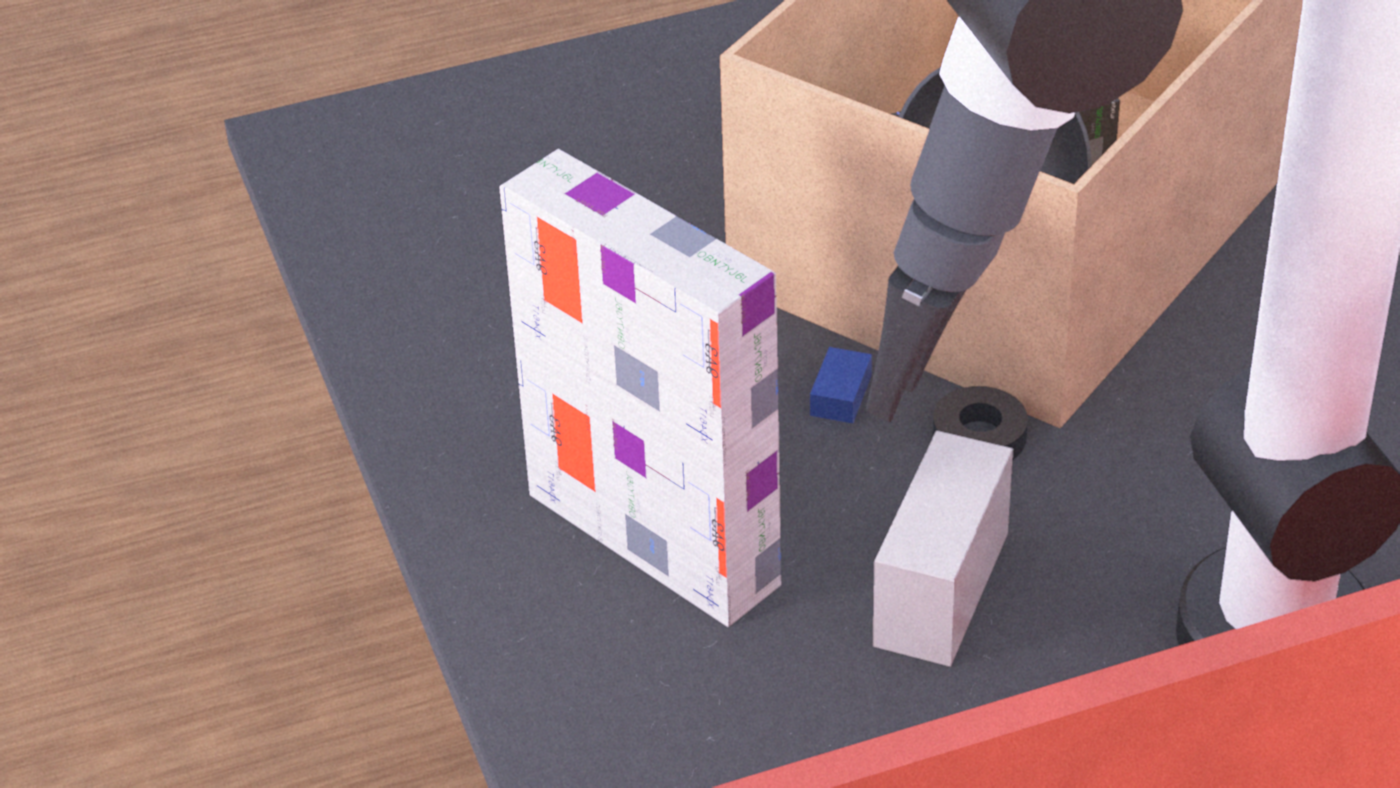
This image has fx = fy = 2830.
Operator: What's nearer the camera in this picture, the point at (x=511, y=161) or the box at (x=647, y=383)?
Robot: The box at (x=647, y=383).
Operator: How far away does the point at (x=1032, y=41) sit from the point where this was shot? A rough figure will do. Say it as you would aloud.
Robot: One hundred forty-two centimetres.
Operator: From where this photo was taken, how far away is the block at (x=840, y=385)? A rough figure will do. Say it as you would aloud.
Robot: Two hundred ten centimetres.
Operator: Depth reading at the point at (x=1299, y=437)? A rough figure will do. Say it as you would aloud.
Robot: One hundred seventy-five centimetres.
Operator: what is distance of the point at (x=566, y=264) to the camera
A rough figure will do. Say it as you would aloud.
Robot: One hundred eighty-six centimetres.
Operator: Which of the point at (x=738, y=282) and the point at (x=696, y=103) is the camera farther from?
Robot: The point at (x=696, y=103).
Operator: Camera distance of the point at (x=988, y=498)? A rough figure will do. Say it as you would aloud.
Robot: One hundred ninety-two centimetres.
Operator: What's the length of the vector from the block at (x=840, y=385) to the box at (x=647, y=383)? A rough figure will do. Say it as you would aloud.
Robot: Twenty-eight centimetres.
